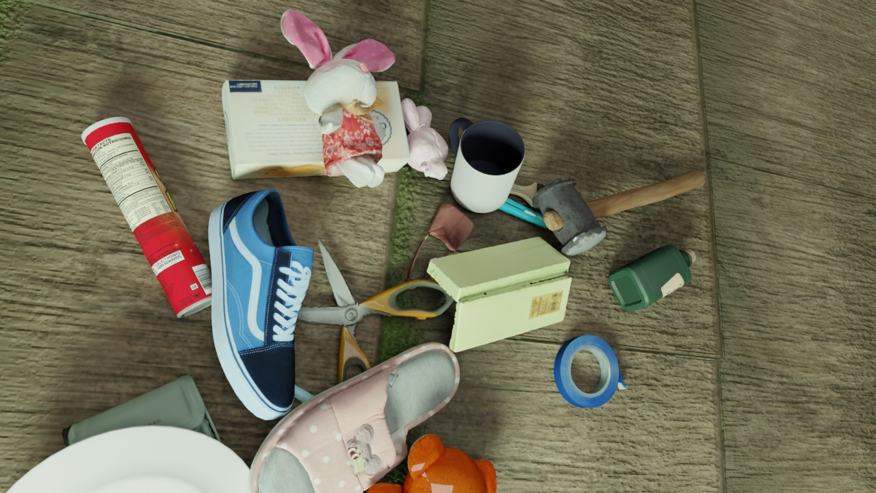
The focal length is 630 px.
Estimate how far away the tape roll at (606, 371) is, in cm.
82.8
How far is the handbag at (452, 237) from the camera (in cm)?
78.8
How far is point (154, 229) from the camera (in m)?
0.640
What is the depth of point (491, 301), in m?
0.742
